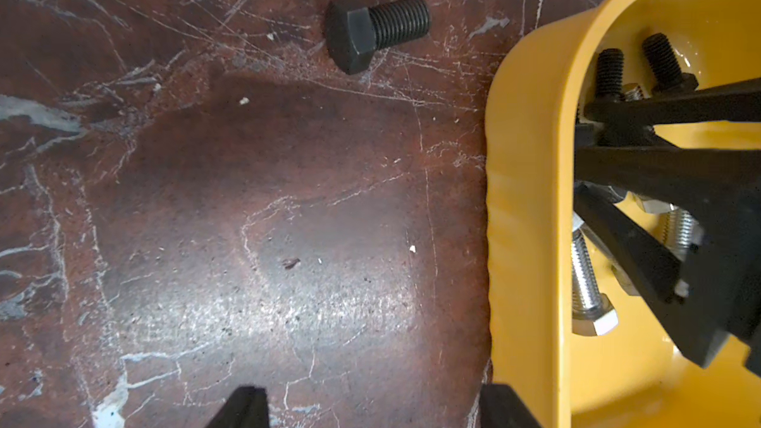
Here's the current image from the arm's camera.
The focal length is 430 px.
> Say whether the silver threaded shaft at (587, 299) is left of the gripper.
No
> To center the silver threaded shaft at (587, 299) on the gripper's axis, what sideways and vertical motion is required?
Right by 109 mm, down by 66 mm
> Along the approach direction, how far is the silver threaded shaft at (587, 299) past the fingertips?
~103 mm
